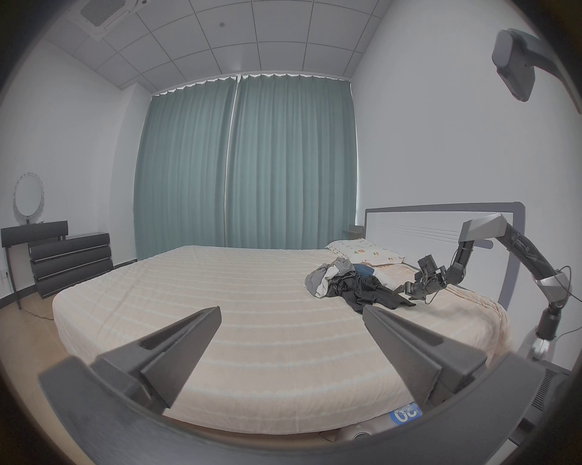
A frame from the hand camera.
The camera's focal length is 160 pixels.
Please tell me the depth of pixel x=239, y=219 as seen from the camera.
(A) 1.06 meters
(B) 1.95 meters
(B) 1.95 meters
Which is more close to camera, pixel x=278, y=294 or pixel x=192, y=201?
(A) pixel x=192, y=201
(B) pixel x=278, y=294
(B) pixel x=278, y=294
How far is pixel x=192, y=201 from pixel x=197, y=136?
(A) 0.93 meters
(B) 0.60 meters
(A) 0.93 meters
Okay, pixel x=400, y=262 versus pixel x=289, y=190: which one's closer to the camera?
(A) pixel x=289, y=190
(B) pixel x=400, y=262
(B) pixel x=400, y=262
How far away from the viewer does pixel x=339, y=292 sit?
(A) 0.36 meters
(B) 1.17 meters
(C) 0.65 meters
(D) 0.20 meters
(C) 0.65 meters
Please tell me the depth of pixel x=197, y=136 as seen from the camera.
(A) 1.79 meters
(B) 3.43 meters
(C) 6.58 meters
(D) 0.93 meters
(A) 1.79 meters
